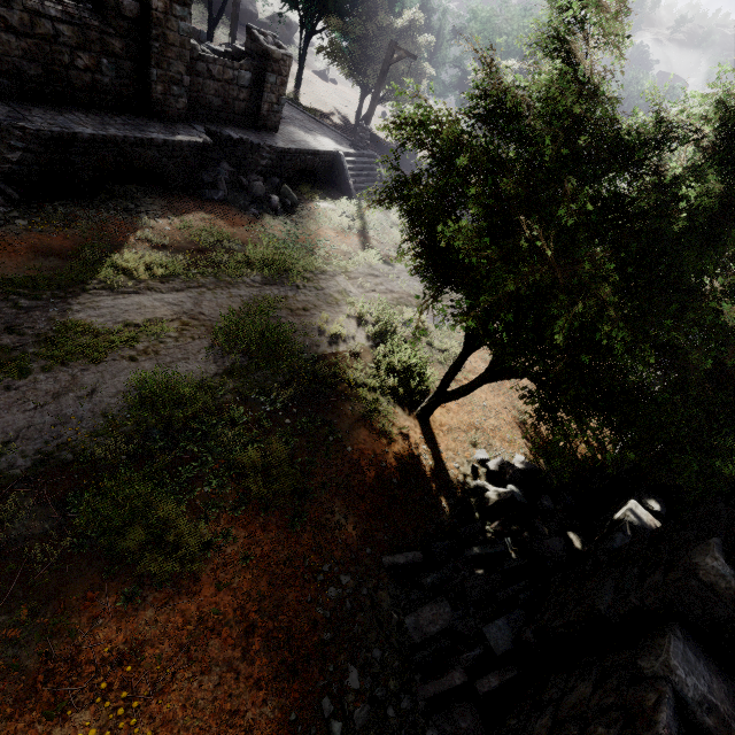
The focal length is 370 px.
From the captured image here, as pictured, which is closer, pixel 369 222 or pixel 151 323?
pixel 151 323

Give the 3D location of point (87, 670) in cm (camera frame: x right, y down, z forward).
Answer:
(-292, 316, 384)

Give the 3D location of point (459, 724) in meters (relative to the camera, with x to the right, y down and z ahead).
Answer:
(1.18, 4.54, 4.68)

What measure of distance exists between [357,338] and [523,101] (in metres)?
6.76

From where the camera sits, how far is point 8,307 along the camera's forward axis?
21.2 ft

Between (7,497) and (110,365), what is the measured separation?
248 cm

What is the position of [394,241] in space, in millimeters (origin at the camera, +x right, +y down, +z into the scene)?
(1256, -5855, 17109)

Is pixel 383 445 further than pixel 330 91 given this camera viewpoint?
No

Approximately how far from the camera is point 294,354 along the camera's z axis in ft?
28.0

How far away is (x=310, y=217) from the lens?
1501 cm

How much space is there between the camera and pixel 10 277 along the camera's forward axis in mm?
7078

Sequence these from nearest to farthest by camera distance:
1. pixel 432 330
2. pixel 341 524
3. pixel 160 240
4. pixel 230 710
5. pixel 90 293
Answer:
pixel 230 710, pixel 341 524, pixel 90 293, pixel 160 240, pixel 432 330

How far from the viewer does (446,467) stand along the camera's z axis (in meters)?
8.01

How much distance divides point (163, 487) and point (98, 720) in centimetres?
252

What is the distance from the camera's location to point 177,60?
11.4 metres

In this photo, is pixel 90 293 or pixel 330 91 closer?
pixel 90 293

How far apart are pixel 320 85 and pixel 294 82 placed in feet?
29.0

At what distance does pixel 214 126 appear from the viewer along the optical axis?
13.7 meters

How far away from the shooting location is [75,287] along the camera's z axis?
24.3ft

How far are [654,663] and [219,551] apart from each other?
16.5 ft

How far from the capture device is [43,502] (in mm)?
4719

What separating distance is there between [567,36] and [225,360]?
7.54m

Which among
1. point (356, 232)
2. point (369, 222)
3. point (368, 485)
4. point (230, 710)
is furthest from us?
point (369, 222)
